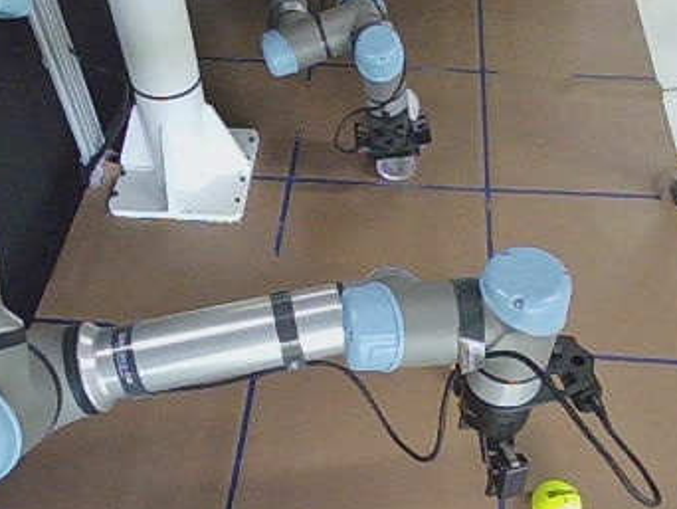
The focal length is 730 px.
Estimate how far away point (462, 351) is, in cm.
62.2
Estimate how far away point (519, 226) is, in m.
1.403
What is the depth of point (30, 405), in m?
0.623
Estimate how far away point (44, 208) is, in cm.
148.9
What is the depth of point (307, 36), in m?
1.235
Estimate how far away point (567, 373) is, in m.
0.739
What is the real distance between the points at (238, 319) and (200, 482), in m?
0.439
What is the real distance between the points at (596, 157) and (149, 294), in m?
0.946
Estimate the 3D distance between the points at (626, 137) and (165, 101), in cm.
95.1
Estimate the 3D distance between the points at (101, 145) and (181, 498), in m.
0.745
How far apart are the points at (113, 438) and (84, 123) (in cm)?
63.1
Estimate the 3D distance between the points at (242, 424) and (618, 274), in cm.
73.3
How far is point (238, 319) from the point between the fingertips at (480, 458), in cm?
33.6
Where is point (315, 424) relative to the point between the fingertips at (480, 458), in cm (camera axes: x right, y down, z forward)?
-21.1, -1.6, 28.1
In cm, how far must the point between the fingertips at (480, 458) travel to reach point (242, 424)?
43.4
